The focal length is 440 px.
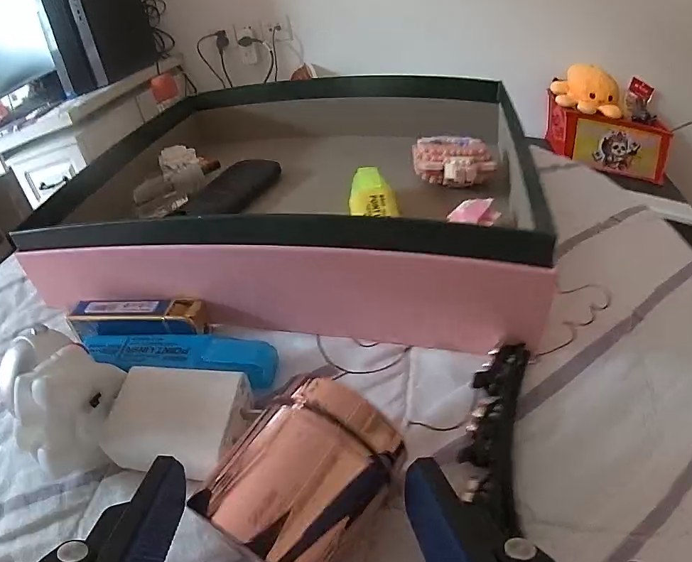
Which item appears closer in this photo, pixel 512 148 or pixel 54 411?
pixel 54 411

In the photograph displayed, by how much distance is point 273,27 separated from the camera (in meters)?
1.16

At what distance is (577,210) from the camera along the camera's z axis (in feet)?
0.84

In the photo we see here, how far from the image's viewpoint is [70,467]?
0.13 m

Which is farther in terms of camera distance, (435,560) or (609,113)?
(609,113)

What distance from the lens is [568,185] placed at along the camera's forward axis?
282 millimetres

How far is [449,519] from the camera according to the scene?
0.266ft

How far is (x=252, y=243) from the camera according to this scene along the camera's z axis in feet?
0.56

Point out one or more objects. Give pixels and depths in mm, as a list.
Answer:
- white charger (180, 413): 142 mm
- striped bedsheet (619, 367): 160 mm
- shiny copper-coloured jar (301, 487): 96 mm

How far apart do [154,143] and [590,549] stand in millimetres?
388

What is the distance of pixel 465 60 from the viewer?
1.12 meters

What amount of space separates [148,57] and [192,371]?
1321 millimetres

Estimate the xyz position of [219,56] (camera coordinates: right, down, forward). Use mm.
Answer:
(-367, -727, 1218)

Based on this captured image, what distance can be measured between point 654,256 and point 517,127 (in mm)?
111

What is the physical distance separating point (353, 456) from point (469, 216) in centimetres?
15.3

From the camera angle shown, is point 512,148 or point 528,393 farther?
point 512,148

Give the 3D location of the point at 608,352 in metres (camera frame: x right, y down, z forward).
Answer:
(0.117, 0.026, 0.166)

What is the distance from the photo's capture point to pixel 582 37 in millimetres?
976
